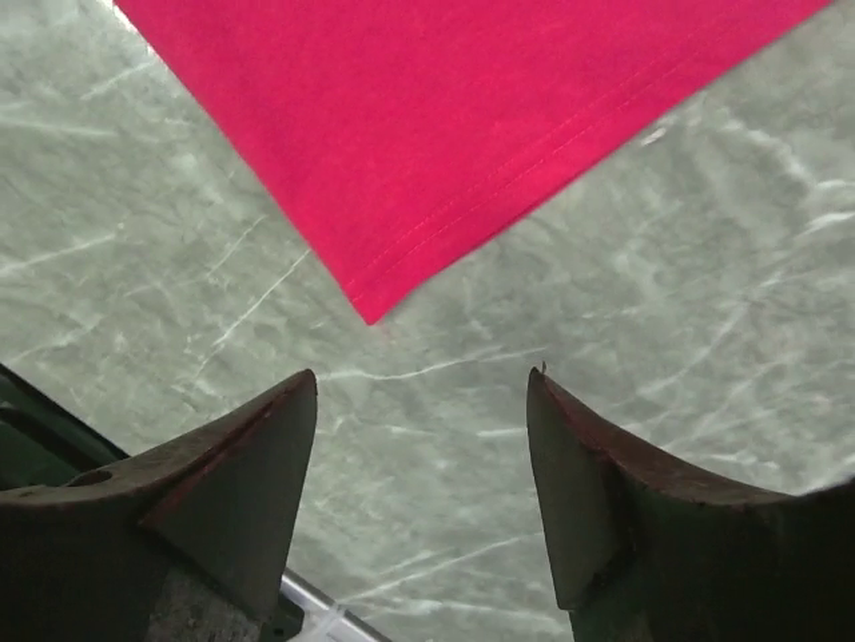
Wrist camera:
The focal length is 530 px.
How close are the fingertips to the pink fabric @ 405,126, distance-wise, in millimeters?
From the end effector fingertips to the pink fabric @ 405,126 it is 105 mm.

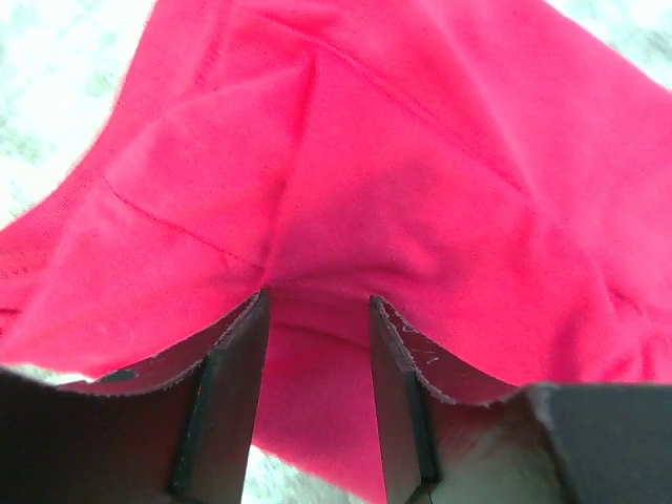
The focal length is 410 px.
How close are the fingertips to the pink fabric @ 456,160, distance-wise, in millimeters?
From the end effector fingertips to the pink fabric @ 456,160 it is 73 mm.

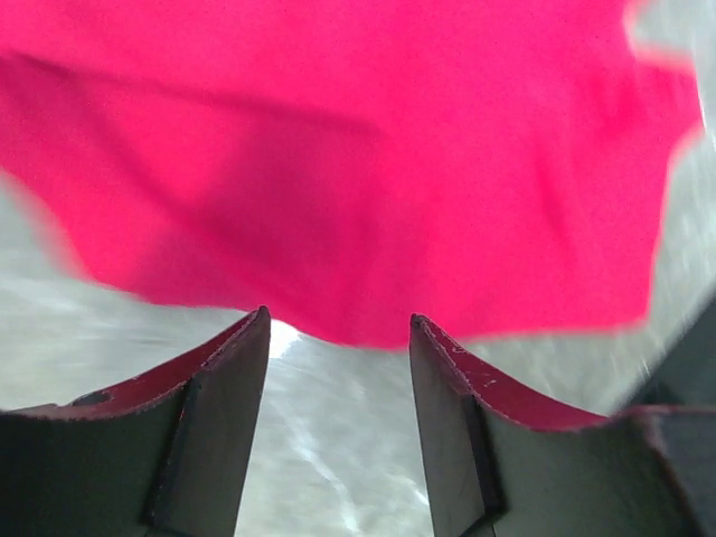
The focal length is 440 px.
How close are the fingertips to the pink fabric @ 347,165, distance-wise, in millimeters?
From the end effector fingertips to the pink fabric @ 347,165 it is 90 mm.

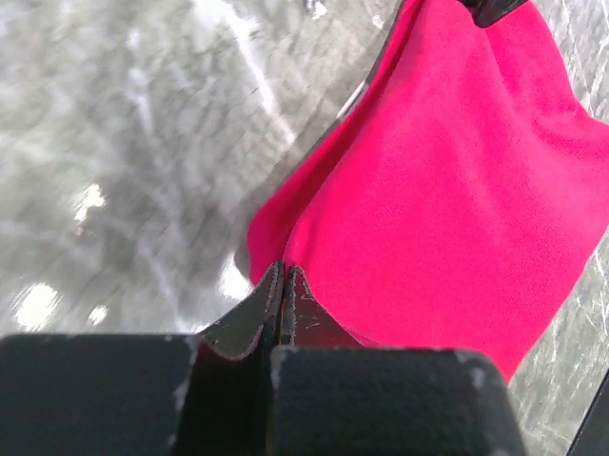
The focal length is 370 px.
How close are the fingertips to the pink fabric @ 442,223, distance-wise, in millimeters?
From the end effector fingertips to the pink fabric @ 442,223 it is 107 mm.

